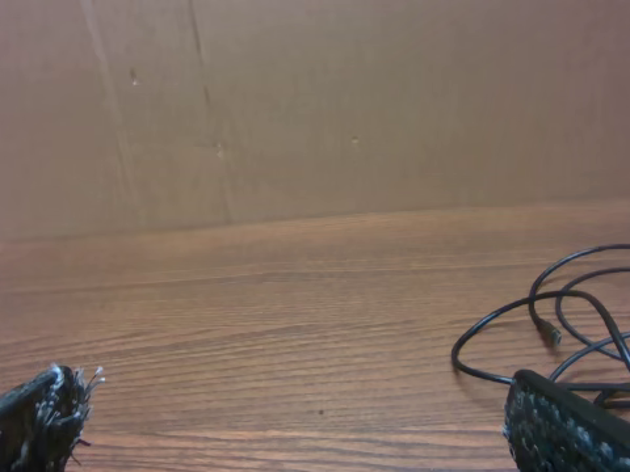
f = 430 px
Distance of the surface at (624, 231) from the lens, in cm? It's 50.5cm away.
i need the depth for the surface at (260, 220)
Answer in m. I'd say 0.646m.
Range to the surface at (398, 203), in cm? Roughly 62.2cm from the viewpoint.
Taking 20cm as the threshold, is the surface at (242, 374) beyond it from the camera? yes
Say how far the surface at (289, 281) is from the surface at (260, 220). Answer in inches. approx 7.3in
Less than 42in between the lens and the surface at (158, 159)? yes
